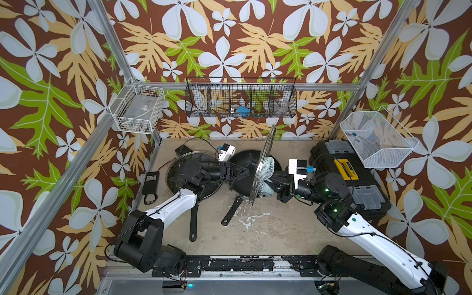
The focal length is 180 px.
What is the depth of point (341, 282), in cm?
73.0
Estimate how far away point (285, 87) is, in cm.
93.9
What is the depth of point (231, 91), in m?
0.960
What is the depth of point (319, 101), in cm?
104.8
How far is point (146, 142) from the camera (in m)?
1.127
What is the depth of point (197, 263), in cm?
76.5
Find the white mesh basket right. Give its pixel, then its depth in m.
(380, 141), 0.834 m
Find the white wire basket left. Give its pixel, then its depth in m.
(138, 109), 0.873 m
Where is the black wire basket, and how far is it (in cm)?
(231, 98), 99.2 cm
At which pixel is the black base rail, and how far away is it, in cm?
(307, 266), 75.7 cm
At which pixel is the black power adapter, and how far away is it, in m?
(151, 183), 1.000 m
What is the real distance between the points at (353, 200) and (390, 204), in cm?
16.4
